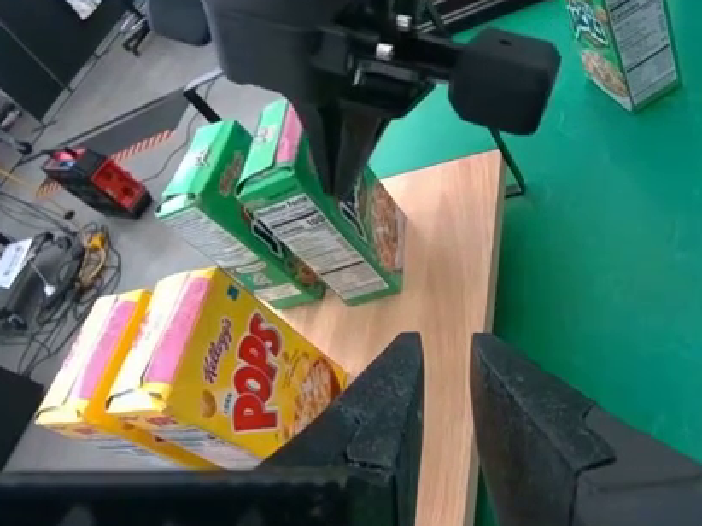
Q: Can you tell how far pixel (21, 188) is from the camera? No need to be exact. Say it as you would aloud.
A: Three hundred ninety-nine centimetres
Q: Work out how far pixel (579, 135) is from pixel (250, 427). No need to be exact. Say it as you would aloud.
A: Thirty-two centimetres
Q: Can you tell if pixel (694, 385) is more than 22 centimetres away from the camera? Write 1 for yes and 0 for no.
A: 1
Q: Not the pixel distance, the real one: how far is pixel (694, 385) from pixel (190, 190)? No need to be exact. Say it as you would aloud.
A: Thirty centimetres
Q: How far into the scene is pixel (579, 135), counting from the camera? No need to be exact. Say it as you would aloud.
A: Forty-two centimetres
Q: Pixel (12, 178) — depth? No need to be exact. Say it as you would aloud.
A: Four hundred eighteen centimetres
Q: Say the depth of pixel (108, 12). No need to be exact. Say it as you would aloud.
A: Five hundred fifty-nine centimetres
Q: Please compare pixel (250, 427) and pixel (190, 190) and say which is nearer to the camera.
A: Pixel (250, 427)
